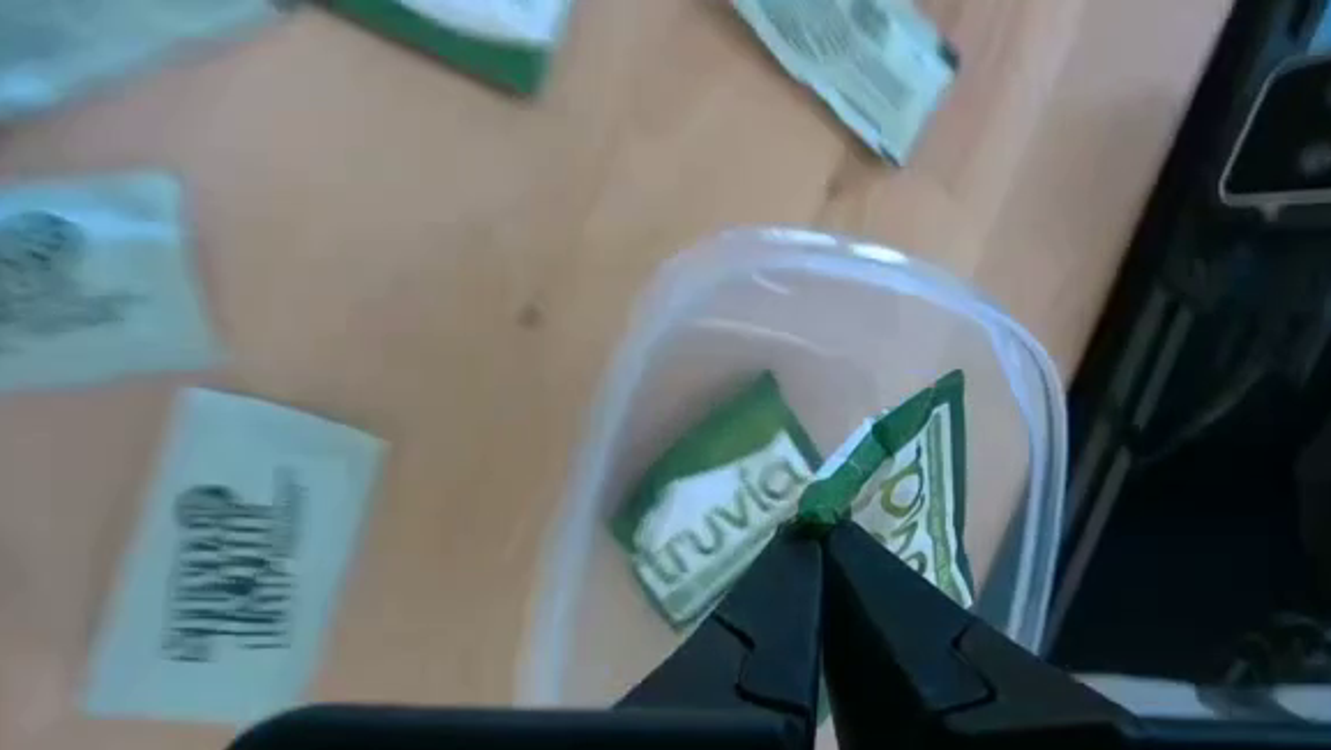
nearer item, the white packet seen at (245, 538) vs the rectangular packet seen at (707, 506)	white packet
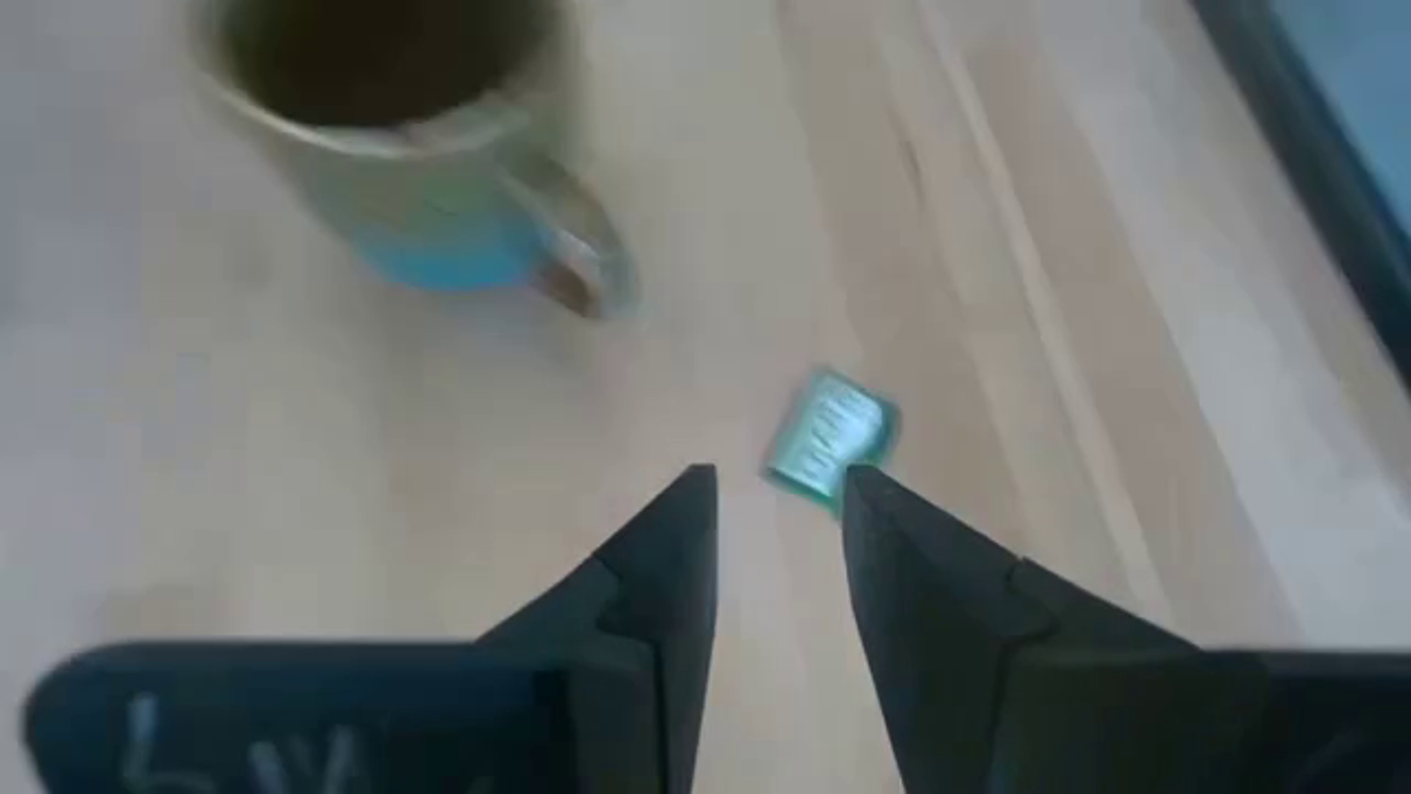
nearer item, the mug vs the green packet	mug
